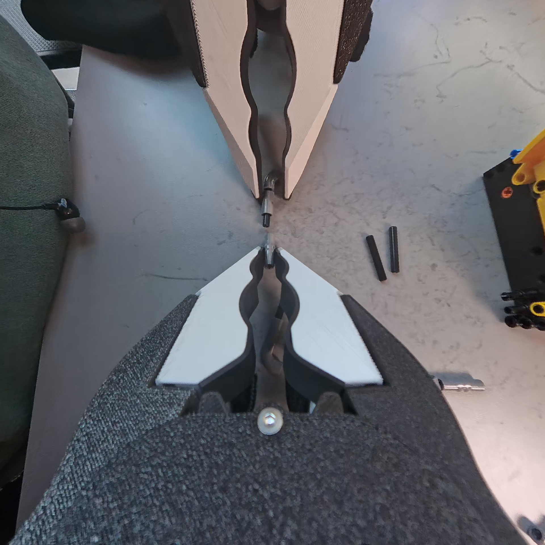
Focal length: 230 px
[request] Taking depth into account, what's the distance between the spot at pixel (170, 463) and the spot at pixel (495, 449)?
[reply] 7.5 inches.
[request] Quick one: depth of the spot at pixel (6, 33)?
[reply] 5.5 inches.
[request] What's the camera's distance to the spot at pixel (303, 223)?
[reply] 6.2 inches.
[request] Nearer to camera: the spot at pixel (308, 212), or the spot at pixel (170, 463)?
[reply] The spot at pixel (170, 463).
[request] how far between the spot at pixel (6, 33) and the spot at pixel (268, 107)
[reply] 6.5 inches.
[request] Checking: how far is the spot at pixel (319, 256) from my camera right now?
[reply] 6.1 inches.
